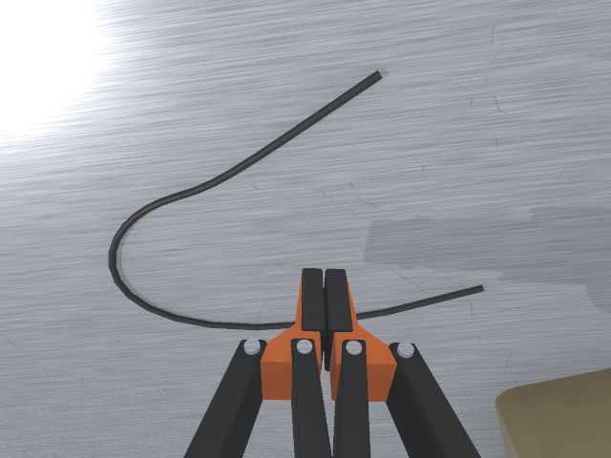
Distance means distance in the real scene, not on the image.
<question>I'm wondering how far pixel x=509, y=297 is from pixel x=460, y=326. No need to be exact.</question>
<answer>roughly 3 cm</answer>
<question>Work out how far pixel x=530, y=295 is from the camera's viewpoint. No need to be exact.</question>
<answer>roughly 19 cm</answer>
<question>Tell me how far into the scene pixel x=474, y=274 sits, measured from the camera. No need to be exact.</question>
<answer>roughly 18 cm</answer>
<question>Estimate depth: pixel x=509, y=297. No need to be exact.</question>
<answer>roughly 19 cm</answer>
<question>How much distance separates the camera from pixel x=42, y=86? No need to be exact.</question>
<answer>roughly 14 cm</answer>
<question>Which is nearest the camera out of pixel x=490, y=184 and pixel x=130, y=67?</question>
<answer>pixel x=130, y=67</answer>
